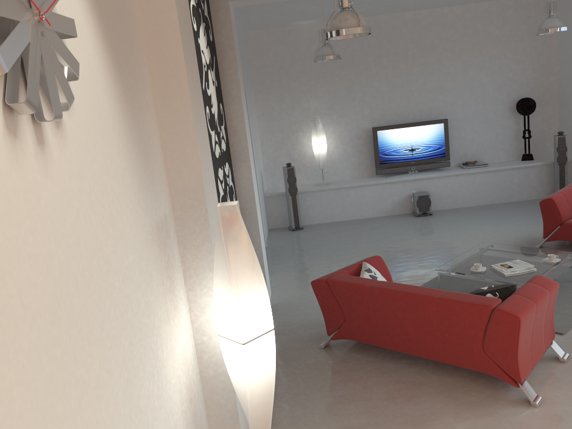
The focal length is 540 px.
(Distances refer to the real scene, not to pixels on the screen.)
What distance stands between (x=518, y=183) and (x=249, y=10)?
557 centimetres

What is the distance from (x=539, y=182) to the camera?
375 inches

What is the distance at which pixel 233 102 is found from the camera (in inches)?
224

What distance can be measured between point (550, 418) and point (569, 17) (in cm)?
781

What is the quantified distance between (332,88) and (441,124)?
2.07 meters

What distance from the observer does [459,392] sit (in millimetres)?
4020

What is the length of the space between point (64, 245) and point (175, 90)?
1461 mm

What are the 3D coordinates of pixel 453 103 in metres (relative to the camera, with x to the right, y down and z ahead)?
(3.06, -2.03, 9.84)

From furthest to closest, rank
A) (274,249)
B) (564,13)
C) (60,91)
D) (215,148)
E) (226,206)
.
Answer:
(564,13)
(274,249)
(215,148)
(226,206)
(60,91)

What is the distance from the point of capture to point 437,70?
9724 mm

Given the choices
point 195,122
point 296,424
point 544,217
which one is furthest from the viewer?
point 544,217

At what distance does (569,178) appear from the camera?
9.49m

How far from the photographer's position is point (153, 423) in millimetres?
2360

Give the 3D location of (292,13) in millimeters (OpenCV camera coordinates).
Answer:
(92, -3020, 8087)

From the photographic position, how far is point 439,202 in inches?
379

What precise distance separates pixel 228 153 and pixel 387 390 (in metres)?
2.87

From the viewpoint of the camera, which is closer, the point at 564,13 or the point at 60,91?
the point at 60,91

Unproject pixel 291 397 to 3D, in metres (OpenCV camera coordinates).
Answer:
(0.04, 1.43, 4.23)

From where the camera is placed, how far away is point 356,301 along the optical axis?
176 inches

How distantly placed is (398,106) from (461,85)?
3.91 ft

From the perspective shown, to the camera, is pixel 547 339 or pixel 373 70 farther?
pixel 373 70

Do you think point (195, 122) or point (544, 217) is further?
point (544, 217)

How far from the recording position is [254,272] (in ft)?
9.42
